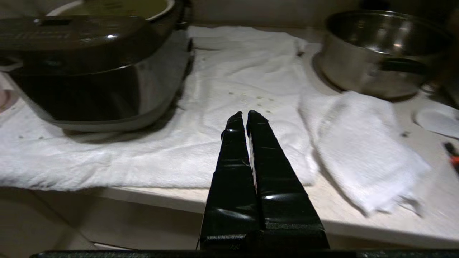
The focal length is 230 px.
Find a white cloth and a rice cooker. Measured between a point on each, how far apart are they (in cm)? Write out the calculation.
White cloth: at (377, 168), depth ≈ 34.0 cm
Rice cooker: at (93, 68), depth ≈ 30.6 cm
Offset in the image plane ≈ 42.2 cm
Depth offset = 34.0 - 30.6 = 3.4 cm
Total distance = √(offset in the image plane² + depth offset²) = √(42.2² + 3.4²) = 42.3 cm
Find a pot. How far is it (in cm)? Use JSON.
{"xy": [394, 47], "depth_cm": 57.1}
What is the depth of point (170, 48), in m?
0.401
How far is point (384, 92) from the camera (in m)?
0.486
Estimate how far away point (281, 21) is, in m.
0.709
